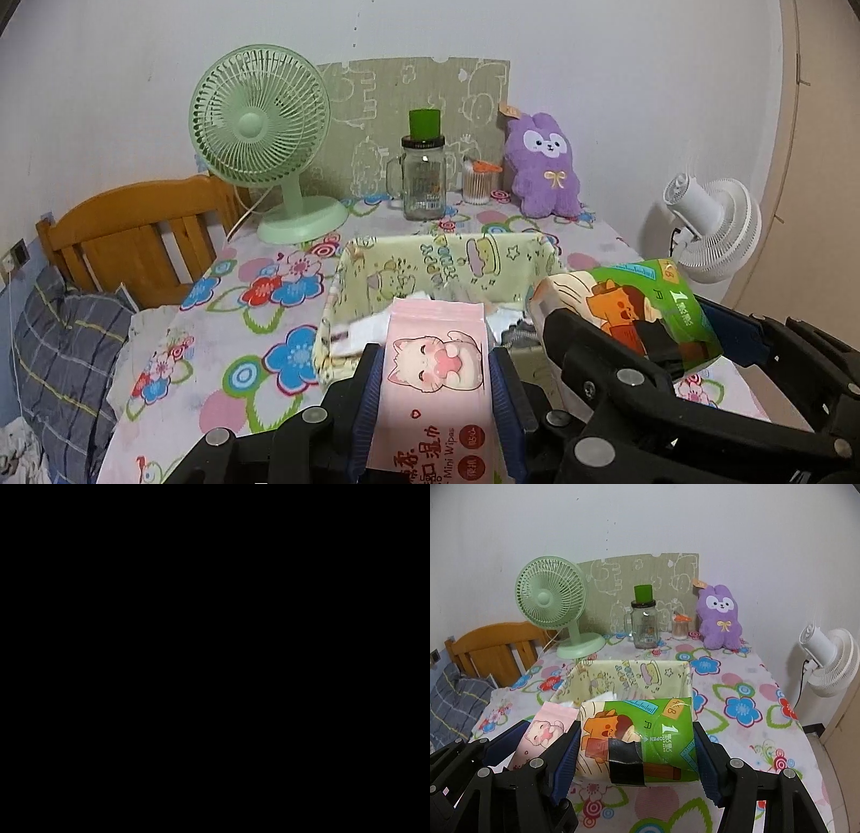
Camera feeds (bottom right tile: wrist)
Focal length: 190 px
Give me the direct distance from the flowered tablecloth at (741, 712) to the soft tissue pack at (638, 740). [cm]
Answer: 30.3
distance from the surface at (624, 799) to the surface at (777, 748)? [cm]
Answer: 25.6
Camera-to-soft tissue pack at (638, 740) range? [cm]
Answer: 9.4
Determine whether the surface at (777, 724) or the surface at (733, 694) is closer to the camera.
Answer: surface at (777, 724)
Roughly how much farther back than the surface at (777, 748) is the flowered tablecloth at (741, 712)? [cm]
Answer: 8.6
